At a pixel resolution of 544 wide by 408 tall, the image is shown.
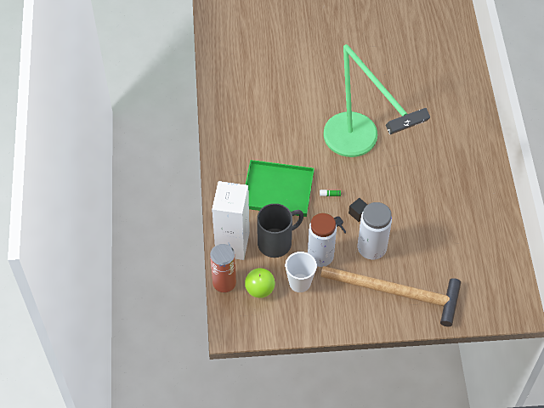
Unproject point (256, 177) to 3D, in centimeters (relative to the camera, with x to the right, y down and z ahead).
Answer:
(-3.8, -6.4, 266.3)

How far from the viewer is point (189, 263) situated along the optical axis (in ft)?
11.76

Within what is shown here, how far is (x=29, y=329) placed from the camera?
3456 mm

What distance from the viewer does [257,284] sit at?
2.44 m

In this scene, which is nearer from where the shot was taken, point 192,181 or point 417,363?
point 417,363

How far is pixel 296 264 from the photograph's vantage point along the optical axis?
2491mm

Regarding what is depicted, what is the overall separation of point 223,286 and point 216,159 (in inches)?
14.57

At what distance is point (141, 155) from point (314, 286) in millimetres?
1455

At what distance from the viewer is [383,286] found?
2481 millimetres

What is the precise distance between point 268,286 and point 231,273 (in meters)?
0.09

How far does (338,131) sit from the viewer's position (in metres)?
2.72

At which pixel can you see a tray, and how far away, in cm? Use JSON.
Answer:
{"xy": [279, 185], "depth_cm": 265.0}

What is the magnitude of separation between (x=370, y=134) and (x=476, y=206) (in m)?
0.31

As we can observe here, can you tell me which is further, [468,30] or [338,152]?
[468,30]

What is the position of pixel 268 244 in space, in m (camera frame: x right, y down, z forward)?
(-0.009, 0.091, 2.502)

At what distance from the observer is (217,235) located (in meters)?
2.47

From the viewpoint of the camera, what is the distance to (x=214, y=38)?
290.1 centimetres
